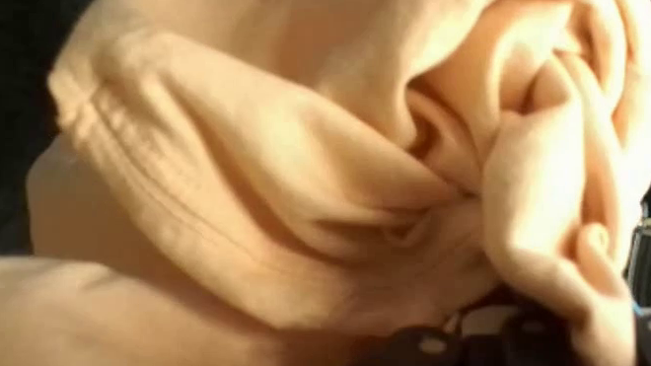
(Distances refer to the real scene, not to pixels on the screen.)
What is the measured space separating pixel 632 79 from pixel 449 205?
0.154 feet

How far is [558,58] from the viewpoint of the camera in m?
0.144

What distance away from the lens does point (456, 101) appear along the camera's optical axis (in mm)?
150

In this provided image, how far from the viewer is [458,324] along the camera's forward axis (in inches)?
5.69

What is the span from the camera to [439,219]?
0.156m

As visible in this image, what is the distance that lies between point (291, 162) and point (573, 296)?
0.214 ft

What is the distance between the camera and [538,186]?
0.128m

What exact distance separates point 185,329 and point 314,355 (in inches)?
1.11

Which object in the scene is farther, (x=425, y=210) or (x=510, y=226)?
(x=425, y=210)

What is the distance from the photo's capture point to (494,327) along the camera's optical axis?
5.38 inches

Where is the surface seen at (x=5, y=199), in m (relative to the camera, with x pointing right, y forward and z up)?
(-0.160, 0.393, -0.009)

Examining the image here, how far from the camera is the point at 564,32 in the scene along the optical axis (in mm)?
145

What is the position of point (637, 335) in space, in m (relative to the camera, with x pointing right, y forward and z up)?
(0.054, 0.119, -0.027)

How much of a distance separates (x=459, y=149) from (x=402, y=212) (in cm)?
1.9

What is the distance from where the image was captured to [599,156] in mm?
136

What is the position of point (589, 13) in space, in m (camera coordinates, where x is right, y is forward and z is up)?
(0.054, 0.143, 0.035)

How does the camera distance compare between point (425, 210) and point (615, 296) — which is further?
point (425, 210)

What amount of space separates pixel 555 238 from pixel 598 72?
0.039m

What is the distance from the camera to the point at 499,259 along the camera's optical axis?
12.6 centimetres

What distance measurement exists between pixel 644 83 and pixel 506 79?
2.9 cm
